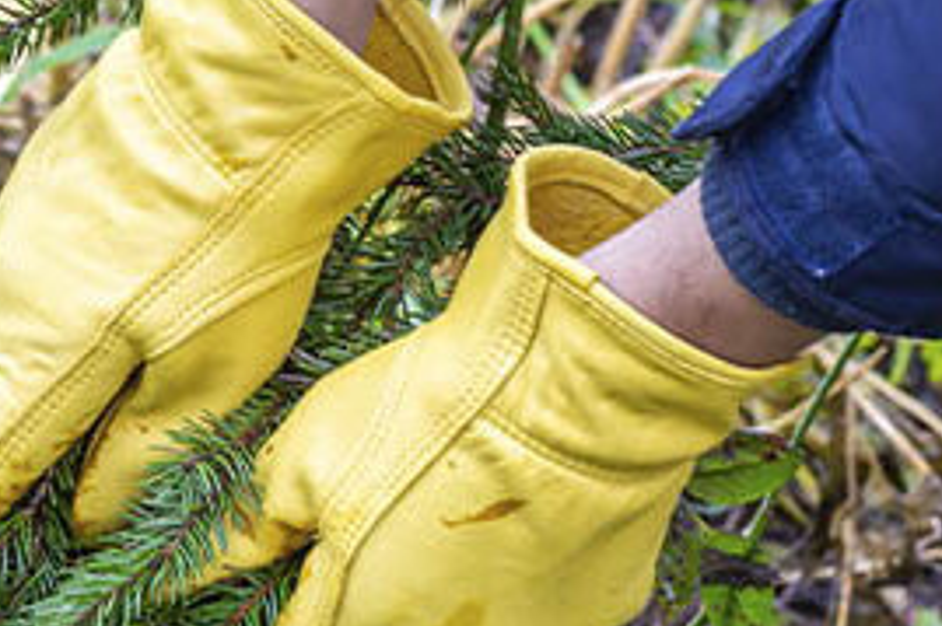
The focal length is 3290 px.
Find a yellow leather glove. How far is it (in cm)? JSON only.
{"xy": [166, 239], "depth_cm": 94.0}
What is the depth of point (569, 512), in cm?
91.8
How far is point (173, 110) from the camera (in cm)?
93.8
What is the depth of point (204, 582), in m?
0.958
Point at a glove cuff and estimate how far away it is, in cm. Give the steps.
Position in the image: (597, 330)
Opposite edges: (523, 155), (663, 466)
Size in pixels = √((663 - 523)² + (466 - 155)²) = 341 px
True size ≈ 9.4 cm
Distance from the camera = focal length × true size / size in pixels = 3290 × 9.4 / 341 = 90.7 cm
